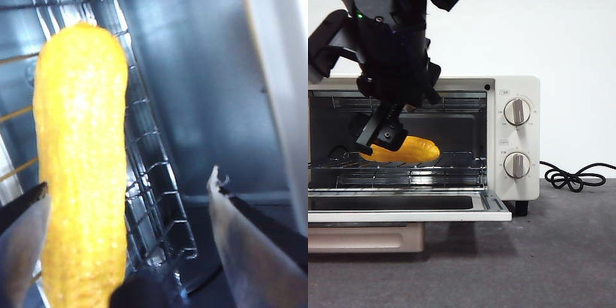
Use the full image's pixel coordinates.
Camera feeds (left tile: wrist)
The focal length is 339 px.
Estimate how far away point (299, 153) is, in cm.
11.0
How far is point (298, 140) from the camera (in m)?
0.11
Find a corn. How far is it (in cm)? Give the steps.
Pixel: (81, 164)
Endpoints: (38, 164), (126, 164)
Apparent size = 126 - 38 = 88 px
Real size: about 3.9 cm
Distance from the camera = focal length * real size / apparent size = 339 * 3.9 / 88 = 15.0 cm
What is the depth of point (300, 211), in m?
0.12
